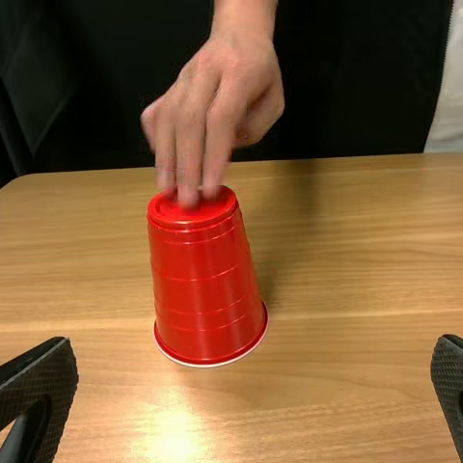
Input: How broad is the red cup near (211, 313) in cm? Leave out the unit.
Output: 7.2
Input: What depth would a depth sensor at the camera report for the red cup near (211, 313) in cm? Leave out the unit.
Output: 26.3
